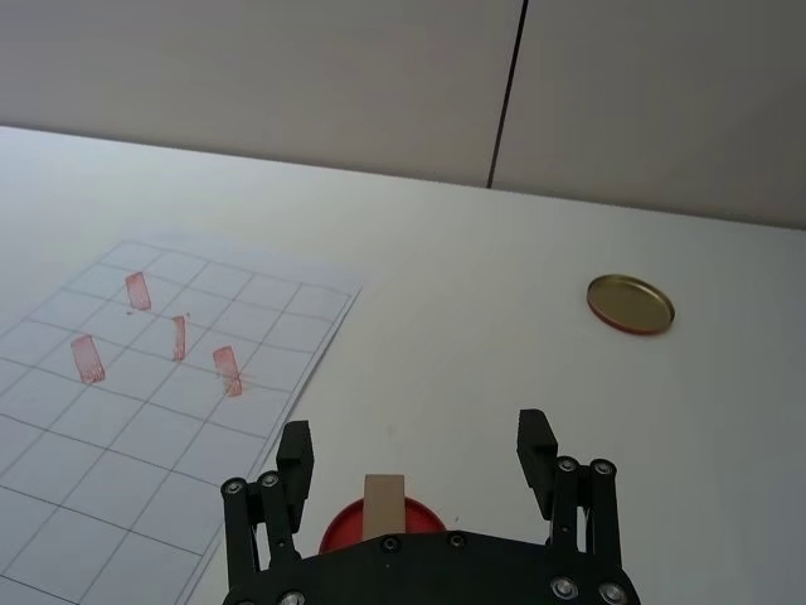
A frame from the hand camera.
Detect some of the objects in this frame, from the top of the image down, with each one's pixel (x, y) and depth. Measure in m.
1. gold jar lid: [632, 305]; 0.367 m
2. white grid paper: [160, 374]; 0.301 m
3. wooden block: [384, 507]; 0.219 m
4. red round lid: [345, 530]; 0.238 m

